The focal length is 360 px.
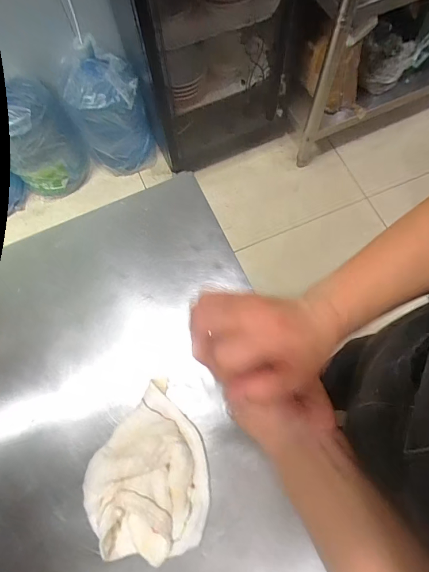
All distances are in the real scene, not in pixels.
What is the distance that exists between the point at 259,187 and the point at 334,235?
378 mm

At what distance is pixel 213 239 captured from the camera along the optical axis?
21.76 inches

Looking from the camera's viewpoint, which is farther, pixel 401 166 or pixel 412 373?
pixel 401 166

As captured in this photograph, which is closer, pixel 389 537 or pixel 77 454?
pixel 389 537

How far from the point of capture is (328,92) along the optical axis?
1310 mm

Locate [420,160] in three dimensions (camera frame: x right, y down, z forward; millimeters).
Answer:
(902, -551, 1595)

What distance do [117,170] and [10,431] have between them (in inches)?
47.92

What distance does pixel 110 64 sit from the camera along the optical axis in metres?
1.18

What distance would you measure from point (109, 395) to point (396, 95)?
1.63 meters

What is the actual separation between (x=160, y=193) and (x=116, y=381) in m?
0.29

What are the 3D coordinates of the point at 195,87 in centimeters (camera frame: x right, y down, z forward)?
(-6.6, -68.5, 125.3)

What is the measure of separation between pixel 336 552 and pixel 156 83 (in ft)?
3.93

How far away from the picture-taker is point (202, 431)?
1.531ft

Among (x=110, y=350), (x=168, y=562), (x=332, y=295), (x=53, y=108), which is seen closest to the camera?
(x=332, y=295)

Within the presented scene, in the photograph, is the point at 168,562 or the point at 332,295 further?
the point at 168,562

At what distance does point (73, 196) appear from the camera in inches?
60.27

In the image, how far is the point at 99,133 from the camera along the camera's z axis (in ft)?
4.27

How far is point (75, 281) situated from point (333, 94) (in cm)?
124.0

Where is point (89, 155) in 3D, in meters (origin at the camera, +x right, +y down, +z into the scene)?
(-0.470, -0.494, 1.373)

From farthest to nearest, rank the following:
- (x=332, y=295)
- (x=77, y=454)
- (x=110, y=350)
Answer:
(x=110, y=350), (x=77, y=454), (x=332, y=295)

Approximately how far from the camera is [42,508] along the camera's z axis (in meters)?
0.45

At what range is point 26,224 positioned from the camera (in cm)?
150.0

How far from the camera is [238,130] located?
1.46m
